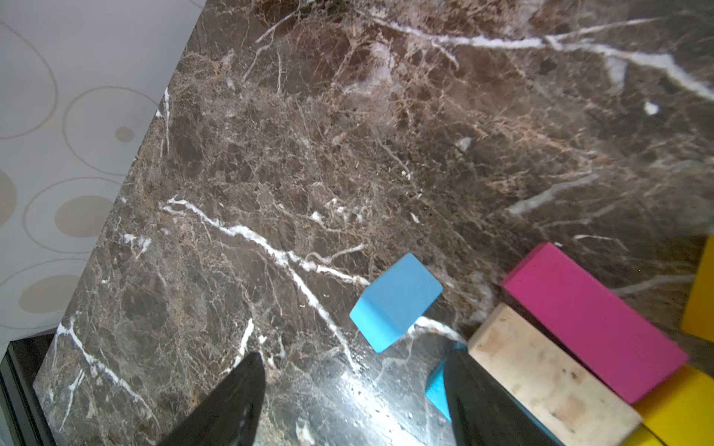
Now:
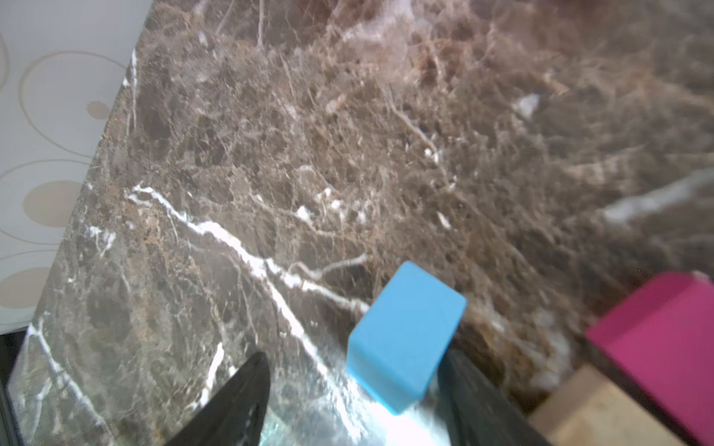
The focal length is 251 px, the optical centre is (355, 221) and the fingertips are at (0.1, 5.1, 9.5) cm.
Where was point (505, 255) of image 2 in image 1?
[453, 238]
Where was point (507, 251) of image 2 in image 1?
[454, 236]
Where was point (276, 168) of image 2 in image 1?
[295, 184]
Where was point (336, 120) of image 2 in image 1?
[339, 150]
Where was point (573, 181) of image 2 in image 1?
[491, 191]
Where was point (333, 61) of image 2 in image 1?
[336, 108]
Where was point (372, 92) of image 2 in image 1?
[365, 131]
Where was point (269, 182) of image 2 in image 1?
[289, 194]
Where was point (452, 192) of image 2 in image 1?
[420, 199]
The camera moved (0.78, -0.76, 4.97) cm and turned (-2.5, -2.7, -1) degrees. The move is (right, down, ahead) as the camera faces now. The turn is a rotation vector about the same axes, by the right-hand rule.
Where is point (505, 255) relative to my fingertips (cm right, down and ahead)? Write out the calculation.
Same point in image 1: (453, 238)
Lens distortion: small
Without the rotation = (453, 238) rotated by (2.5, 2.7, 1) degrees = (466, 229)
Disparity in x = 466 - 505 = -39 px
Pixels from centre = 466 - 355 = 111 px
Depth = (focal length × move right - pixels from centre × move ahead) / disparity = (251 × 0.78 - 111 × 4.97) / (-39) = (195.78 - 551.67) / (-39) = -355.89 / (-39) = 9.1 cm
Right of the camera = (x - centre x) × depth / focal length = (505 - 355) × 9.1 / 251 = 5.4 cm
Down from the camera = (y - centre y) × depth / focal length = (255 - 221) × 9.1 / 251 = 1.2 cm
Offset = (right, down, depth) - fingertips = (5.4, 1.2, 9.1) - (0.1, 5.1, 9.5) = (5.3, -3.9, -0.4) cm
Is that point where the fingertips would close? no
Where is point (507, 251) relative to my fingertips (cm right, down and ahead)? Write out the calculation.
Same point in image 1: (454, 236)
Lens distortion: small
Without the rotation = (454, 236) rotated by (2.5, 2.7, 1) degrees = (468, 227)
Disparity in x = 468 - 507 = -39 px
Pixels from centre = 468 - 355 = 113 px
Depth = (focal length × move right - pixels from centre × move ahead) / disparity = (251 × 0.78 - 113 × 4.97) / (-39) = (195.78 - 561.61) / (-39) = -365.83 / (-39) = 9.4 cm
Right of the camera = (x - centre x) × depth / focal length = (507 - 355) × 9.4 / 251 = 5.7 cm
Down from the camera = (y - centre y) × depth / focal length = (251 - 221) × 9.4 / 251 = 1.1 cm
Offset = (right, down, depth) - fingertips = (5.7, 1.1, 9.4) - (0.1, 5.1, 9.5) = (5.6, -4.0, -0.1) cm
Is that point where the fingertips would close? no
